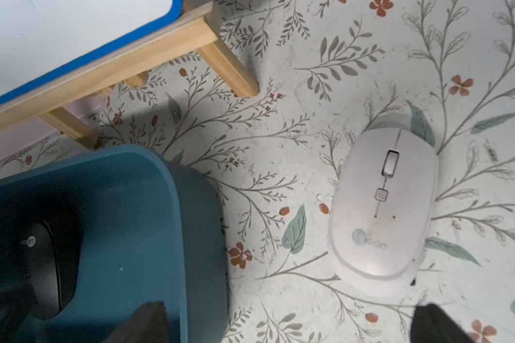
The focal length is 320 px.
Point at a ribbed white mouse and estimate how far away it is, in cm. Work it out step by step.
Position in the image: (384, 196)
Edges: (332, 201), (428, 220)
Apparent size = sqrt((428 - 332)**2 + (220 - 201)**2) = 98 px
Actual size ~ 5.7 cm
Depth = focal length * actual size / apparent size = 320 * 5.7 / 98 = 18.6 cm
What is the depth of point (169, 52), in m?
0.197
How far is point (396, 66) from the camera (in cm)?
23.2
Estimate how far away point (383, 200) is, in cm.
19.4
